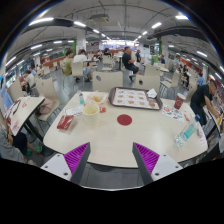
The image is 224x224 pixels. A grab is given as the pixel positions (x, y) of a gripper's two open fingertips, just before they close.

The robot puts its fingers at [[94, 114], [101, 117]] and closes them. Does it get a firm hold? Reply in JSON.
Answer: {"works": true}

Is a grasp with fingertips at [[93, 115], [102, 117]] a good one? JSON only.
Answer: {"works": true}

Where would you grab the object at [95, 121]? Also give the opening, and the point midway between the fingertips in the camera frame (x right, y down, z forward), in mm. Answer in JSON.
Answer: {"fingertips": [[82, 117], [100, 116]], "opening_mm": 90, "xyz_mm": [-106, 29, 428]}

